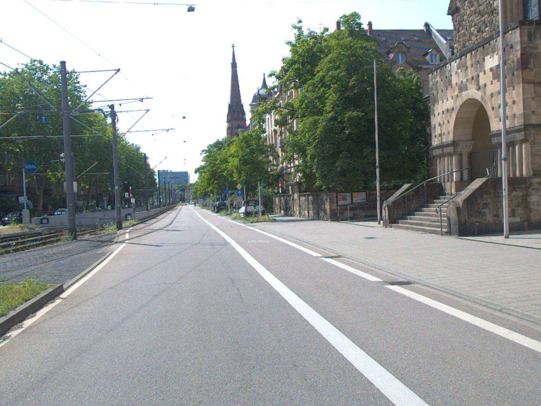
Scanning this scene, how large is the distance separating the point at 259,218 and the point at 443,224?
21588 mm

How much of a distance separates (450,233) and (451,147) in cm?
630

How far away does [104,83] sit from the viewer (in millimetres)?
25043

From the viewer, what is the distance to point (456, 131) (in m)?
24.2

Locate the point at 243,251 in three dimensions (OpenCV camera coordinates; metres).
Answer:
(-0.82, 1.41, 17.43)

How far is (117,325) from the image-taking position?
729 centimetres

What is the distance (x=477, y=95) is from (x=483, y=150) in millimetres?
2618

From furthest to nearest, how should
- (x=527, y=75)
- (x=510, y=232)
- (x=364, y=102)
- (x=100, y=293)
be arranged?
(x=364, y=102), (x=527, y=75), (x=510, y=232), (x=100, y=293)

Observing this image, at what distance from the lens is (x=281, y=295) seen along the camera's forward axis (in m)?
9.40

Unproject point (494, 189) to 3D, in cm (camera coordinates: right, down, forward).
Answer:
(755, -43, 1891)

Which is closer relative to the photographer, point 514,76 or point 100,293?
point 100,293

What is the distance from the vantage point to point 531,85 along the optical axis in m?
19.1

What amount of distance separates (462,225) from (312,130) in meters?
16.2

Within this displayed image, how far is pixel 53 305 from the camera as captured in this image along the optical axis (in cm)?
894

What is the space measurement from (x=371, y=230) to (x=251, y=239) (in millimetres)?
5067

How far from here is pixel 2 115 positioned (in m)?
74.0

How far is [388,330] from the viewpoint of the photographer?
683 centimetres

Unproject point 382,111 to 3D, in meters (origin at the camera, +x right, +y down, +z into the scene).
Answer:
(6.38, -4.97, 32.07)

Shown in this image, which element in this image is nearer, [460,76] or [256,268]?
[256,268]

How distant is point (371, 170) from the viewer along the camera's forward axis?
107ft

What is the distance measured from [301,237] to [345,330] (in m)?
15.8

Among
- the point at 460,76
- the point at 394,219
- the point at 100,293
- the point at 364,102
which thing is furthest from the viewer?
the point at 364,102

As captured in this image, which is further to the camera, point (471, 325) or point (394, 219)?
point (394, 219)
